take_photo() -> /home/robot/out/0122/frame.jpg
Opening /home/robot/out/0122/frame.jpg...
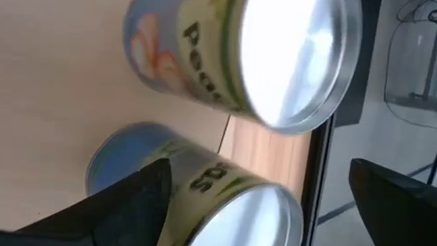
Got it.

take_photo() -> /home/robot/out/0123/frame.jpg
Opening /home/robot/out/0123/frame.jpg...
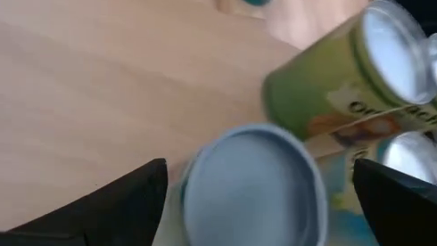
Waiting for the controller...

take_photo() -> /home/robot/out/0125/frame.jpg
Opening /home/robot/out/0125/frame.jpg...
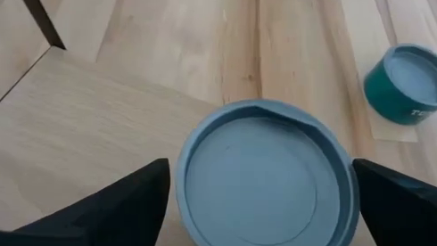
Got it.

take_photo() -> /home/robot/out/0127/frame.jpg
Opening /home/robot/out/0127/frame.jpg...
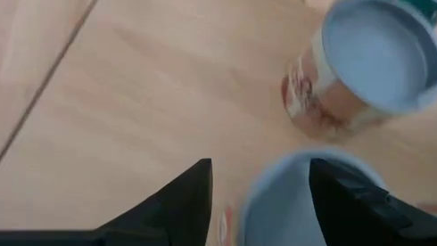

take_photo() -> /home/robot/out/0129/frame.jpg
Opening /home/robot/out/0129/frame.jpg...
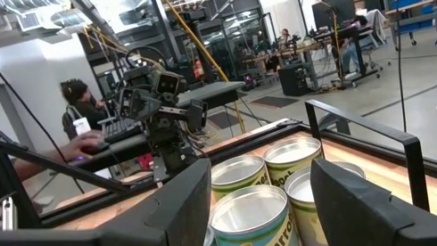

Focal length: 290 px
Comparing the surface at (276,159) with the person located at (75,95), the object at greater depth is the person located at (75,95).
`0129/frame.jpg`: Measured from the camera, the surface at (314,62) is 475.7 centimetres away.
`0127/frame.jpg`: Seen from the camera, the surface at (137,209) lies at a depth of 6.8 centimetres.
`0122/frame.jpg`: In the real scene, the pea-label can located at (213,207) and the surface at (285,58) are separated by 6.0 centimetres, point to point.
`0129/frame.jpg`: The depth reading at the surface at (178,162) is 75.7 centimetres.
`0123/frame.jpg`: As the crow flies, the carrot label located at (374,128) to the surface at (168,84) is 16.5 centimetres.
